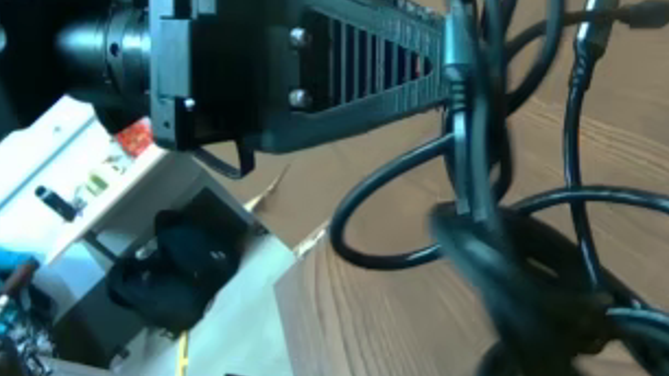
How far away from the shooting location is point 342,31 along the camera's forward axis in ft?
0.778

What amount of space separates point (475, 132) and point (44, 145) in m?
3.075

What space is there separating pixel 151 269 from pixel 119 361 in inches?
17.01

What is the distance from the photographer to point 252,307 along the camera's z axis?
262.3cm

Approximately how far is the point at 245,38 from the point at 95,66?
0.282 ft

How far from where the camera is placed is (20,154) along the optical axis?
3.017 m

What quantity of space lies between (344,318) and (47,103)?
0.540 meters

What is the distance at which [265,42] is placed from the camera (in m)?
0.245

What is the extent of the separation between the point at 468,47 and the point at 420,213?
2.114 feet

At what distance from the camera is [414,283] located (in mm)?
752

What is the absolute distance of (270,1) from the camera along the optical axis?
0.241 metres

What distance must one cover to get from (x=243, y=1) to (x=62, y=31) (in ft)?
0.366

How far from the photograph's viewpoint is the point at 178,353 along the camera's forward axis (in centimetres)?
278.8

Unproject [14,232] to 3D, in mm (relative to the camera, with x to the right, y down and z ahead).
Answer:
(-1323, 177, 3106)

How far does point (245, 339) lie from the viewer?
2.454m

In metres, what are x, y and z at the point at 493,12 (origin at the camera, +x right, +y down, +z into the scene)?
(0.050, -0.055, 0.214)

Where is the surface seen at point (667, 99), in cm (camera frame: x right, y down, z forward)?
(31.7, -8.3, 64.4)

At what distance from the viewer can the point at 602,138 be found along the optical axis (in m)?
0.681
